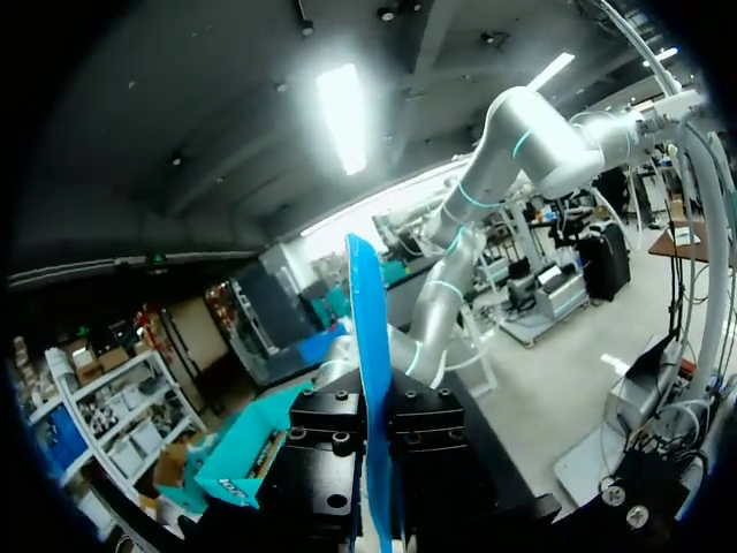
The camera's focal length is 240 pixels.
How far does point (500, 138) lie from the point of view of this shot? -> 11.1 inches.
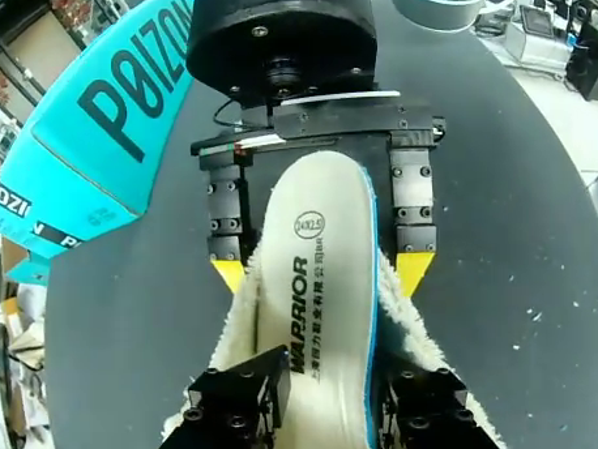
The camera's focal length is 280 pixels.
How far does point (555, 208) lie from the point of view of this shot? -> 5.7 inches.
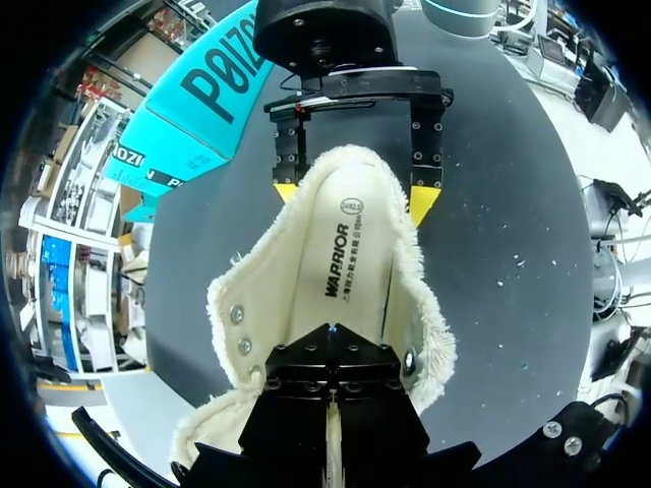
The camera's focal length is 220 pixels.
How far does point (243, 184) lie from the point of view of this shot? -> 8.9 inches.
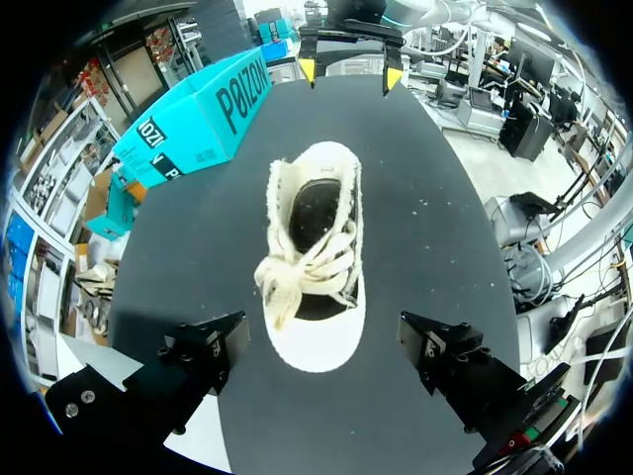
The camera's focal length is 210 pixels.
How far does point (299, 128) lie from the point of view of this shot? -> 14.4 inches.
